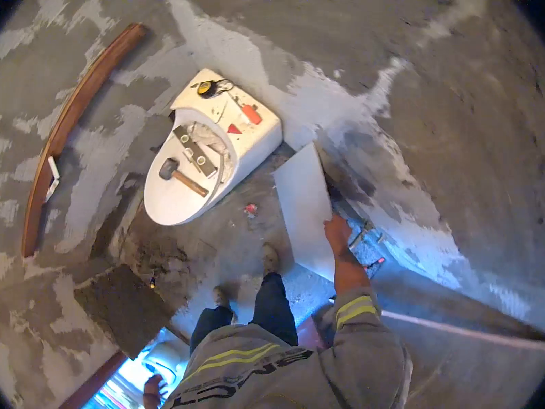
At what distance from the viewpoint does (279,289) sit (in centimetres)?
82.4

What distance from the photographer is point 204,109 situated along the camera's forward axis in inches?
29.69

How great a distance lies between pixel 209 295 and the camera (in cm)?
128.9

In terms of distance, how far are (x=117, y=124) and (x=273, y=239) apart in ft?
3.765

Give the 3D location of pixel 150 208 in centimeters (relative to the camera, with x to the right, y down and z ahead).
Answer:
(-59.0, 1.5, 89.6)

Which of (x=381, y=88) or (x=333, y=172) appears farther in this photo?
(x=333, y=172)

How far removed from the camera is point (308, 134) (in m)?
0.792

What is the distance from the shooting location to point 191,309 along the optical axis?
4.289 ft

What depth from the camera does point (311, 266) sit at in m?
1.001

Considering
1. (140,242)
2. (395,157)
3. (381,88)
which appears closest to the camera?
(381,88)

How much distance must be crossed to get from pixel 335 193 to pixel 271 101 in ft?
1.966

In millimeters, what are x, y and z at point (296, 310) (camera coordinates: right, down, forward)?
(170, 735, 1319)

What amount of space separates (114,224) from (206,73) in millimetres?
1221

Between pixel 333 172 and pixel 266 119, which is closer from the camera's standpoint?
pixel 266 119

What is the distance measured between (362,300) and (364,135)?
0.403 meters

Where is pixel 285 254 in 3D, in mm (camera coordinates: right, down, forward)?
(81, 317, 1309)

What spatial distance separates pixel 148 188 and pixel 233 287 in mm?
820

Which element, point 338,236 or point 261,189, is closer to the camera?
point 338,236

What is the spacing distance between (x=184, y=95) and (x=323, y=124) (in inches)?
23.46

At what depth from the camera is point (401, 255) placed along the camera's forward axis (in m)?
0.957

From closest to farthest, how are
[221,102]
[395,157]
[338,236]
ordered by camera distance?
[395,157]
[338,236]
[221,102]

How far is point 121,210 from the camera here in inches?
50.14

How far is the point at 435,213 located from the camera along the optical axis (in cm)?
45.3
